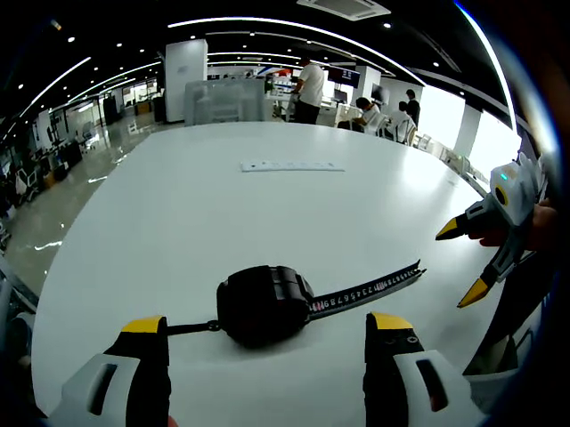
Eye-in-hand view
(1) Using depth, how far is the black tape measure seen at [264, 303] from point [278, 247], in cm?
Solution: 13.8
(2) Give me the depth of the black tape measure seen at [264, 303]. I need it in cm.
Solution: 13.1
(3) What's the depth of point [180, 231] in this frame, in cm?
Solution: 27.2
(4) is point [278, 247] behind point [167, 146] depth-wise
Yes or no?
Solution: No.
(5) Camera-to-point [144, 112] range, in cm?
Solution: 426.2
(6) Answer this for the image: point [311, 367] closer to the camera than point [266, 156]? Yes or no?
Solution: Yes.
